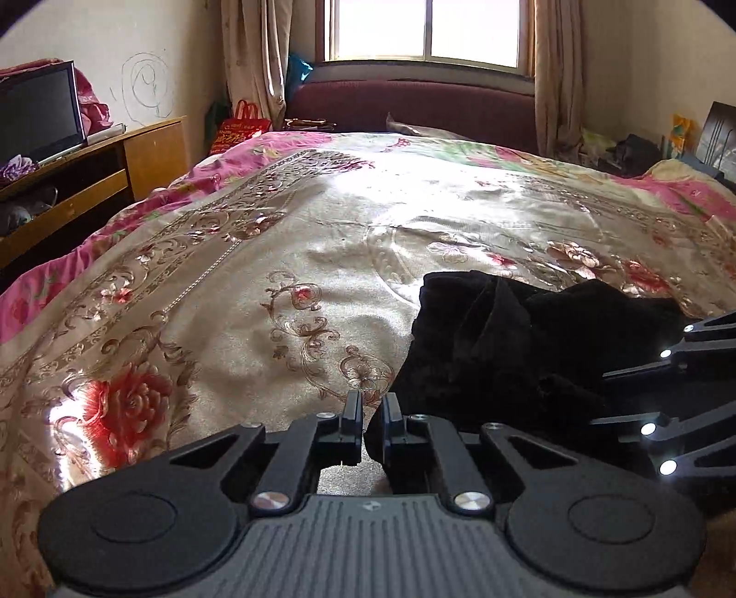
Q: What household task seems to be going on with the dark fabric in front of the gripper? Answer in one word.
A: Folding
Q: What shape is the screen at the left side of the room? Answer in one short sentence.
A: The screen is a flat rectangle.
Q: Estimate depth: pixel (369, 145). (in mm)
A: 960
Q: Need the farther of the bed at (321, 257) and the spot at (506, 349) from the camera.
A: bed
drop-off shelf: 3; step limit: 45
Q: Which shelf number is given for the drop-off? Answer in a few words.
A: Shelf 3
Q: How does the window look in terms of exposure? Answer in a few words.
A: Overexposed and washed out white
